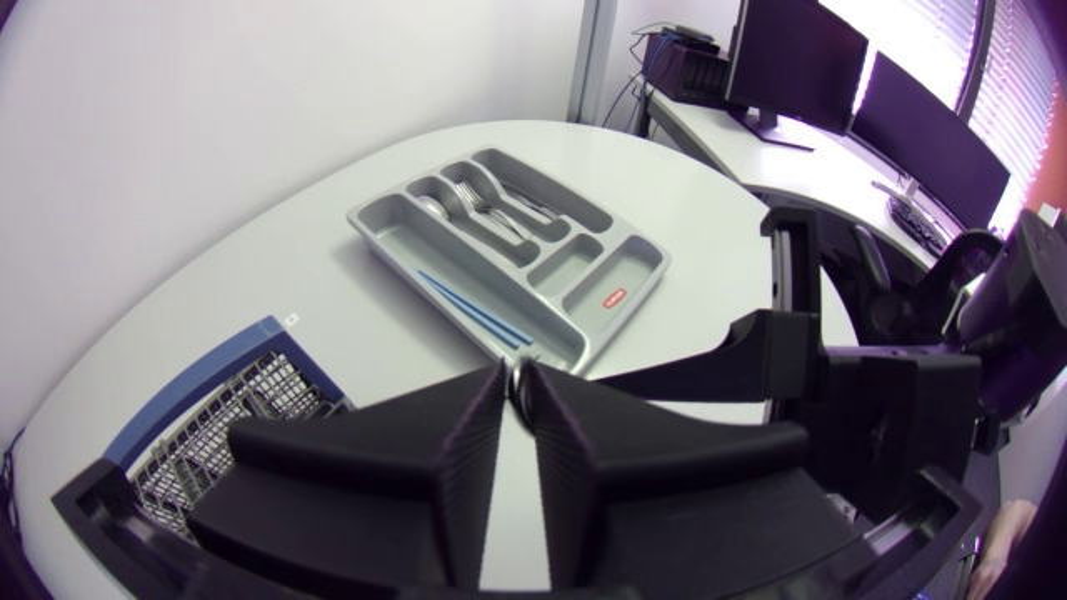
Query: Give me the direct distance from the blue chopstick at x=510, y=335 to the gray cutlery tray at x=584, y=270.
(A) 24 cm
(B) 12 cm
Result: (B)
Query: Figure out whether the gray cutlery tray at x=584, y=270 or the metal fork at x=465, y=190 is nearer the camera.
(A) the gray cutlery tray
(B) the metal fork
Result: (A)
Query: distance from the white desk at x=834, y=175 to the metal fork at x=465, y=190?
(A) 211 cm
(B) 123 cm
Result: (B)
